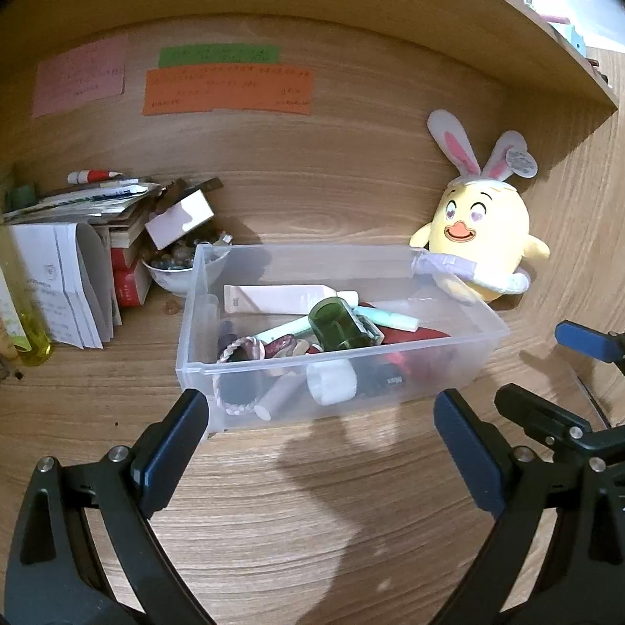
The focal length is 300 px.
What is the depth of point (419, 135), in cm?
35.4
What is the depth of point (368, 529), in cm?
14.9
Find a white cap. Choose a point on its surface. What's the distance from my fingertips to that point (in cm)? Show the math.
Where the fingertips would meet: pixel (320, 388), depth ~ 13.1 cm
White cap: pixel (331, 378), depth ~ 18.5 cm
Ahead = object depth - fingertip depth = 18.5 - 13.1 = 5.4 cm
Right of the fingertips ~ 0.6 cm
Down from the fingertips ~ 0.8 cm
Straight-line distance = sqrt(ahead**2 + right**2 + down**2) = sqrt(5.4**2 + 0.6**2 + 0.8**2) = 5.5 cm
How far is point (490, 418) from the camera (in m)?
0.229
